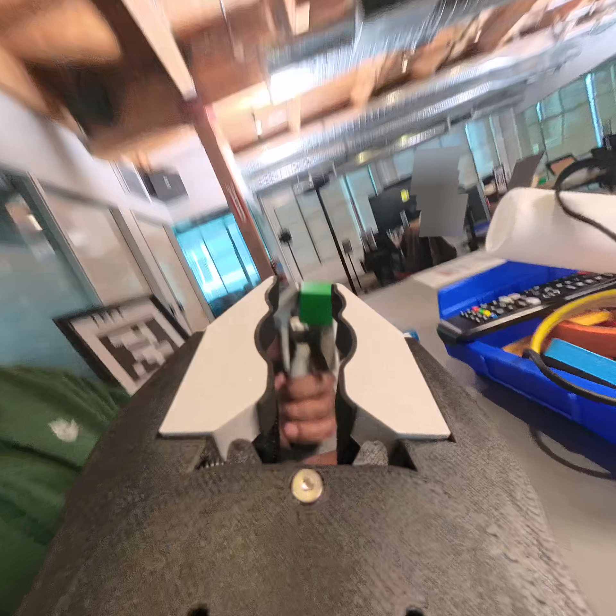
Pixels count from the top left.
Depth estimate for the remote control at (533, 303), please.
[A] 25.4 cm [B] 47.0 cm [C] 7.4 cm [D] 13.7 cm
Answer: A
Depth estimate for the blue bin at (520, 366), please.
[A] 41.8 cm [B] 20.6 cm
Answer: B
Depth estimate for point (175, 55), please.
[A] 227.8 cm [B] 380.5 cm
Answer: A
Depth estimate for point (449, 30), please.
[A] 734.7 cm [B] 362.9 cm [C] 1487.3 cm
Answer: B
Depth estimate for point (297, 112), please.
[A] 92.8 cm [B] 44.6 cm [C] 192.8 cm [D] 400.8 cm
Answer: D
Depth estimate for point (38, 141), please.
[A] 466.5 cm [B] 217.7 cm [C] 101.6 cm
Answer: B
